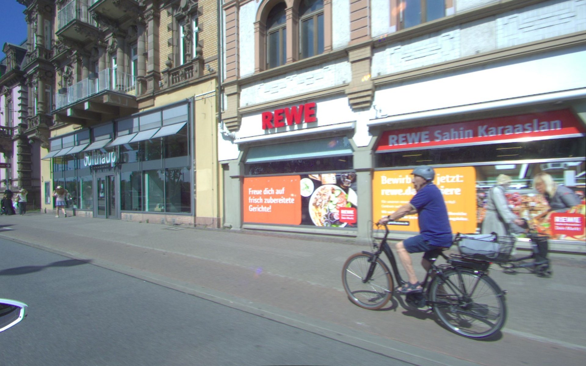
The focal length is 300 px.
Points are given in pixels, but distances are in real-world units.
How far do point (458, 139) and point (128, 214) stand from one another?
13932 millimetres

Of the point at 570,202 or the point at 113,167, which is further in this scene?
the point at 113,167

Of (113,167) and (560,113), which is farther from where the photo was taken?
(113,167)

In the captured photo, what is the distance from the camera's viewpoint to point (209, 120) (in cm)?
1133

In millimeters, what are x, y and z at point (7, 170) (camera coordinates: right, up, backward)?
(-24150, 1458, -25323)

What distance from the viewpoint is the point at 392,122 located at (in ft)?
24.2

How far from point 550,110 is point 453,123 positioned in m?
1.73

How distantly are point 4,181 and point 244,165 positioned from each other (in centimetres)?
2785

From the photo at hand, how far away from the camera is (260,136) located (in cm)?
1000

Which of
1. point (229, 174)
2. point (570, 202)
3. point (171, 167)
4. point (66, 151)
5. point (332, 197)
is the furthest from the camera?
point (66, 151)

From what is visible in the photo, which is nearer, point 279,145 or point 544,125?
point 544,125

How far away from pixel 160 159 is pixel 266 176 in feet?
22.1

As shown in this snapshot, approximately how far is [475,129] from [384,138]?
81.3 inches

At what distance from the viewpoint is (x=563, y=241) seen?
19.6ft

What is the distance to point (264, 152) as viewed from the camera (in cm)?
1018

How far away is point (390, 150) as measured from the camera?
7.80 m

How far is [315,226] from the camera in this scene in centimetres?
902

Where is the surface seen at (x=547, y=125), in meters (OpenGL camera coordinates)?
(5.18, 1.25, -6.12)

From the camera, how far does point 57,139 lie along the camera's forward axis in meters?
18.7

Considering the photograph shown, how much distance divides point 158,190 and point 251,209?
5.99 meters

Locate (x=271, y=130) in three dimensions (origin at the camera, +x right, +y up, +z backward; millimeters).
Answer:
(-702, 1813, -9712)

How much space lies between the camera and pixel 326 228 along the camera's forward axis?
8.82 m

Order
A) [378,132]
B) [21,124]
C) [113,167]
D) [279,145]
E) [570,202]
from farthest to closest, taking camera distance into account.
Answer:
[21,124]
[113,167]
[279,145]
[378,132]
[570,202]
